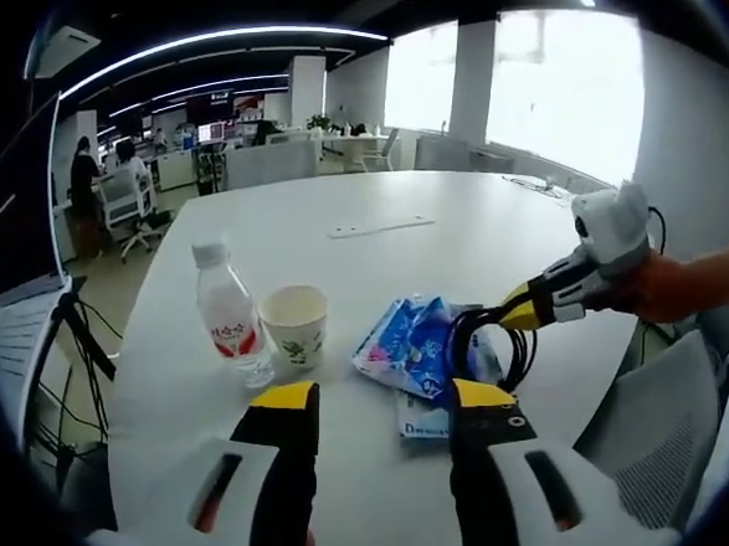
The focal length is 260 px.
1. Report the depth value at the surface at (558, 181). I need it in inches. Use a full sentence.
The distance from the camera to the surface at (558, 181) is 73.8 inches.
2. Depth estimate for the surface at (432, 343), please. I need it in inches. Use a full sentence.
The surface at (432, 343) sits 11.7 inches from the camera.
3. Report the depth value at the surface at (556, 278). I need it in inches. Use a full sentence.
The surface at (556, 278) sits 8.7 inches from the camera.
4. how about the surface at (393, 97), is it farther than 100 inches from the camera
Return a boolean.
true
5. Of the surface at (573, 418) and the surface at (263, 164), which has the smaller depth? Use a full sentence.
Of the surface at (573, 418) and the surface at (263, 164), the camera is closer to the surface at (573, 418).
6. From the viewpoint of this shot, is the surface at (527, 102) under 180 inches away? Return a boolean.
true
